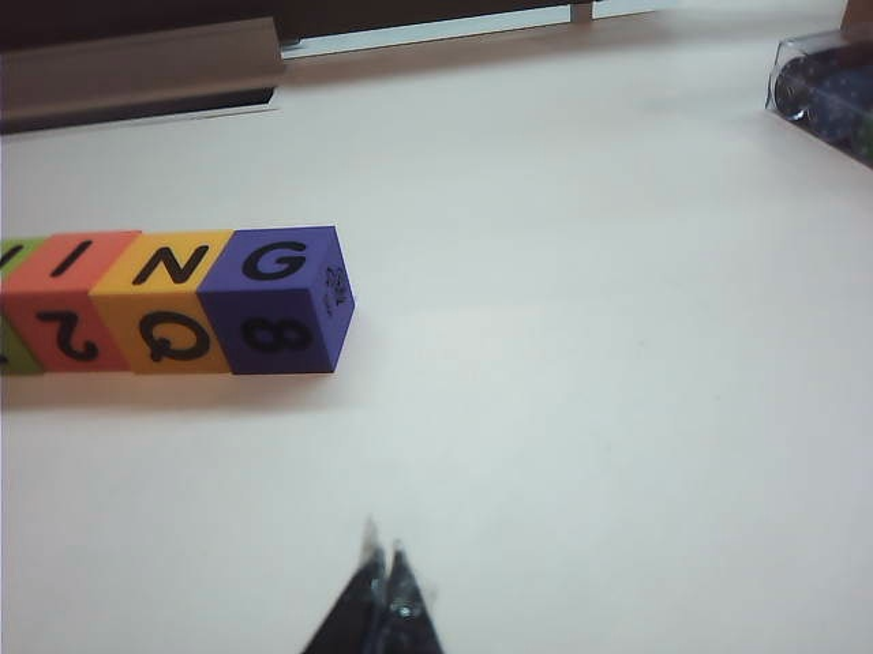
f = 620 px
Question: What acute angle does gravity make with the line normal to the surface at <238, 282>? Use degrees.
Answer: 3 deg

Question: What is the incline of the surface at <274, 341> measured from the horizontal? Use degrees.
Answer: 90 deg

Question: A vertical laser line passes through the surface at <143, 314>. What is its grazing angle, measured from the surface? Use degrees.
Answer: 1 deg

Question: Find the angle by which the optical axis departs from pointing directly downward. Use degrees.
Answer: 50 deg

